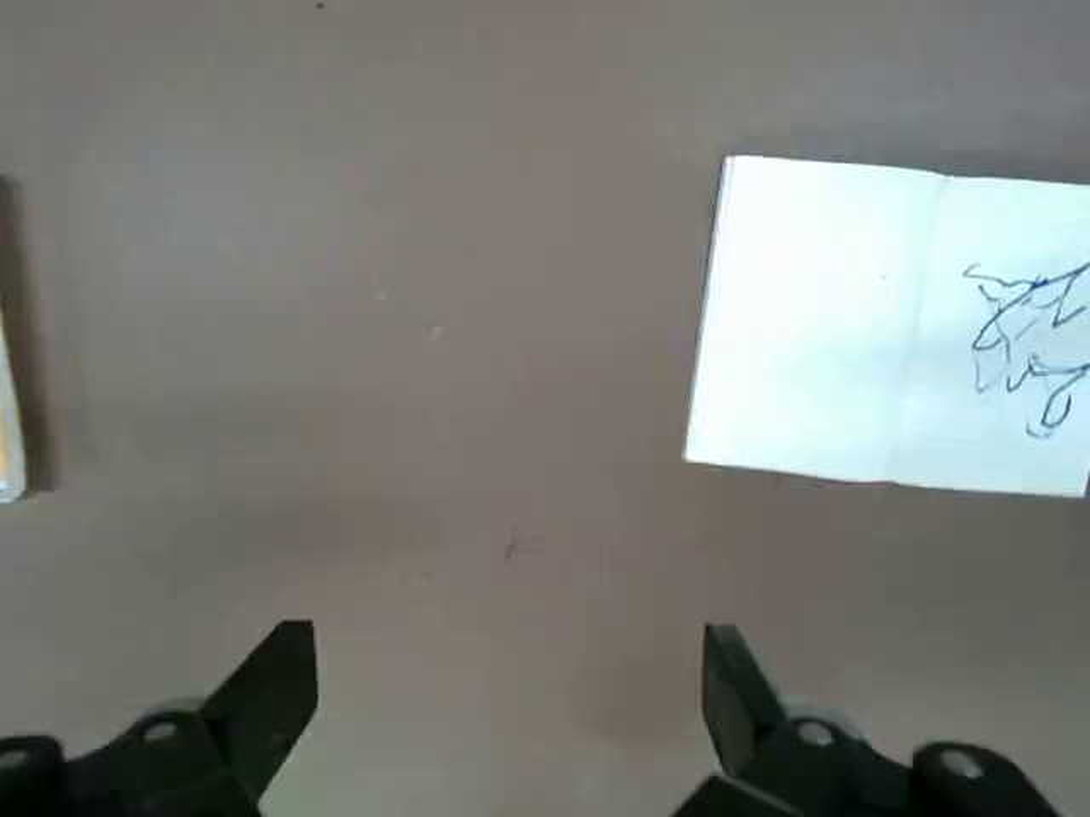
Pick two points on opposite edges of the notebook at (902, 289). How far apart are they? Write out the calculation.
Physical span ≈ 21.0 cm
Endpoints: (885, 480), (914, 170)
Span in the image = √((914 - 885)² + (480 - 170)²) = 311 px
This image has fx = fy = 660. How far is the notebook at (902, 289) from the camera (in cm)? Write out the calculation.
Depth = focal length × physical span / span in the image = 660 × 21.0 / 311 = 44.6 cm
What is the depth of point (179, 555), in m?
0.521
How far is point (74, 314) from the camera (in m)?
0.482
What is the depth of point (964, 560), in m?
0.485
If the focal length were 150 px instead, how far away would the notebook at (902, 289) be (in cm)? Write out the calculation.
Depth = focal length × physical span / span in the image = 150 × 21.0 / 311 = 10.1 cm
